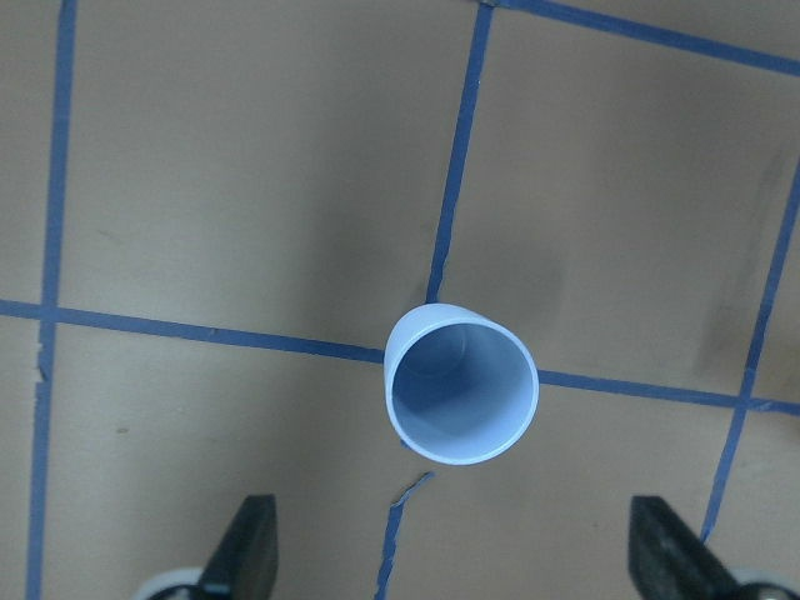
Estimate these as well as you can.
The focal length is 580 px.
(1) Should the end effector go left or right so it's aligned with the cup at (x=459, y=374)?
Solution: Looks like right.
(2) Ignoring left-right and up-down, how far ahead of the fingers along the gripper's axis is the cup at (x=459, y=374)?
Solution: Estimated 0.234m.
